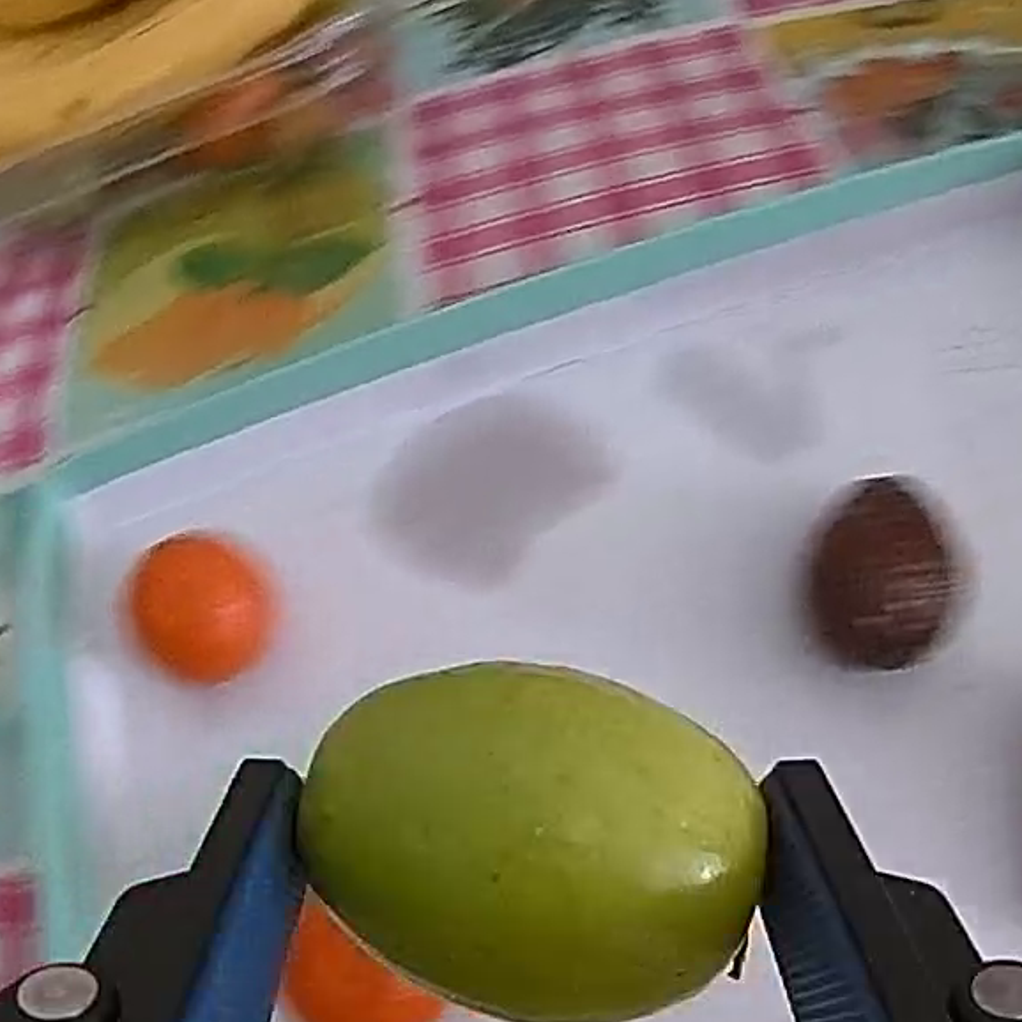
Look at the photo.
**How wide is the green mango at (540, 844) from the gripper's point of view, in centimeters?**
Best guess: 4.8 centimeters.

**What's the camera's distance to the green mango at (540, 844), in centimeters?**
Its depth is about 10.0 centimeters.

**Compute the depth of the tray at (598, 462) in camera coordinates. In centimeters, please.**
26.3 centimeters or so.

